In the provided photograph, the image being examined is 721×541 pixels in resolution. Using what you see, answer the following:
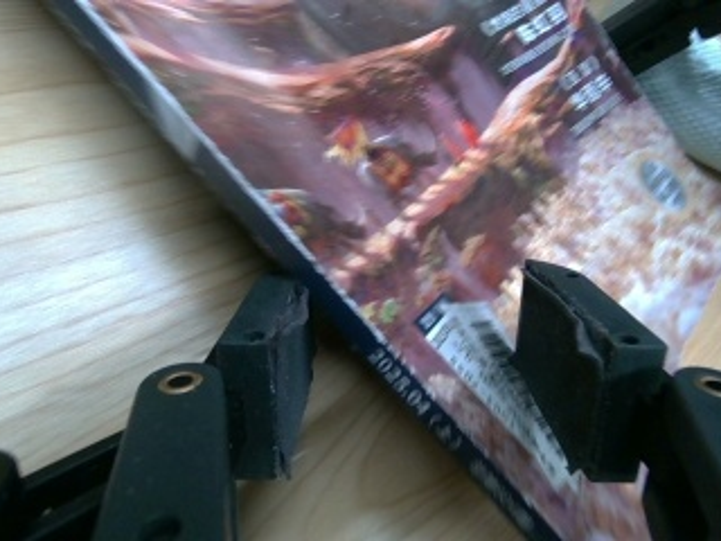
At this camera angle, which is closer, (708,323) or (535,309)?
(535,309)

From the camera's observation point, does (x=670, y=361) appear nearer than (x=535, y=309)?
No

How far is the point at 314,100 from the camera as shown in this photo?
0.324ft

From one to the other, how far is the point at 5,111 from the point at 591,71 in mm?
189

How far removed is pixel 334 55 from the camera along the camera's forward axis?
10.6 centimetres

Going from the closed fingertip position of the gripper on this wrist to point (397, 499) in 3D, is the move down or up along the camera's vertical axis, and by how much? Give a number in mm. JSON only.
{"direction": "down", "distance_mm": 42}

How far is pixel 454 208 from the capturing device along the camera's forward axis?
11.6 cm

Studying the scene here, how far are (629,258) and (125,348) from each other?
15.3cm

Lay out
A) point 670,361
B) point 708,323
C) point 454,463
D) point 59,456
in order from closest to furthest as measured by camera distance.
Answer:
point 59,456 → point 454,463 → point 670,361 → point 708,323

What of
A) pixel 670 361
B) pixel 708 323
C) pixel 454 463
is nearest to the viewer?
pixel 454 463

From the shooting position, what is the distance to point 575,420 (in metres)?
0.08

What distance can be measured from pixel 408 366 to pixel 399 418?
0.02 m

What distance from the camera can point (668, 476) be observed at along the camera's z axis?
6.5cm

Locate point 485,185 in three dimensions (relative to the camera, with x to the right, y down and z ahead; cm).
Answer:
(3.4, -2.3, 13.1)

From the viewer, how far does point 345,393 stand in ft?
0.36

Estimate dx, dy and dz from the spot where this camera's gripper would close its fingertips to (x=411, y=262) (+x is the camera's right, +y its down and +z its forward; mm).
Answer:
(0, -9, 3)

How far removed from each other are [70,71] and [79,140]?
20mm

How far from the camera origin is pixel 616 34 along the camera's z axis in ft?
0.67

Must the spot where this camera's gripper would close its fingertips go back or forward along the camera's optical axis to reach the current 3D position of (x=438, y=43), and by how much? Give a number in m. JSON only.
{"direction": "forward", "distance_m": 0.026}

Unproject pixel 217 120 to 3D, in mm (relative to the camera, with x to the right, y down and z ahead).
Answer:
(-25, -26, 84)

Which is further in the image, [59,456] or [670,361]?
[670,361]

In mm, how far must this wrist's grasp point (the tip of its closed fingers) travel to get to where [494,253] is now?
31

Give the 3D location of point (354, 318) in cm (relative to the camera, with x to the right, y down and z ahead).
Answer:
(-0.1, 0.8, 8.6)

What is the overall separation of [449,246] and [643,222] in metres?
0.10

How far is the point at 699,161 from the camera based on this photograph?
9.00 inches

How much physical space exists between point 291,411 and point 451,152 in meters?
0.08

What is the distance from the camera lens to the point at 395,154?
0.11 meters
